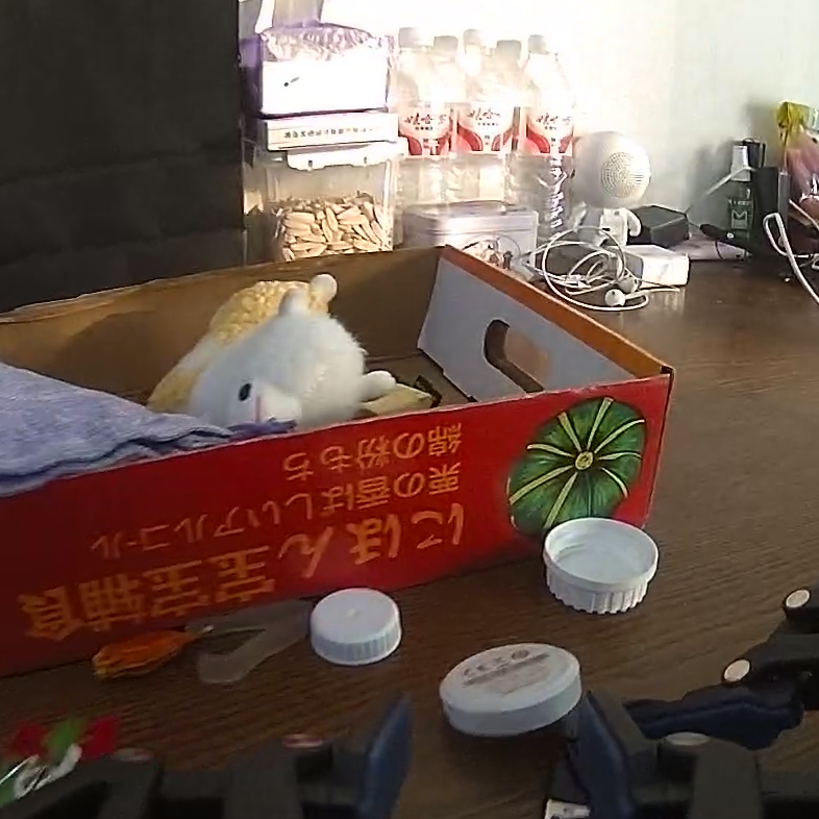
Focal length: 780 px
Input: Which of these is longer in real life, the small white cap @ column 353, row 625 or the upturned ribbed cap @ column 598, row 566?
Output: upturned ribbed cap
Input: Versus the purple cloth @ column 33, row 430, is the red cardboard box @ column 252, row 540 further right or further left in the image?
Output: right
Input: The flat white lid stays put; if you carried the plush toy there, would you move it right or left across the image?
Output: right
Input: Someone wants to drag the upturned ribbed cap @ column 598, row 566 to the small white cap @ column 353, row 625. Do they drag it right or left in the picture?
Output: left
